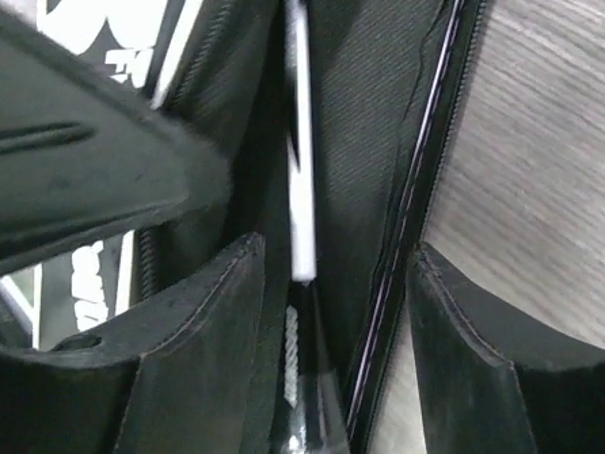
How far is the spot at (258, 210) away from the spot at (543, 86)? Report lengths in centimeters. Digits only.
9.4
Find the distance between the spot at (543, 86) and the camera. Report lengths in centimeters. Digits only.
13.8
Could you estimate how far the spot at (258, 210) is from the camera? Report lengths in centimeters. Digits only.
17.6
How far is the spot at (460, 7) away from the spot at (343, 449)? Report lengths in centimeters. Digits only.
13.7
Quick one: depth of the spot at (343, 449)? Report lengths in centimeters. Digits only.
16.8
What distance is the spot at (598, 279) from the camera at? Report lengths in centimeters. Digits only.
13.5
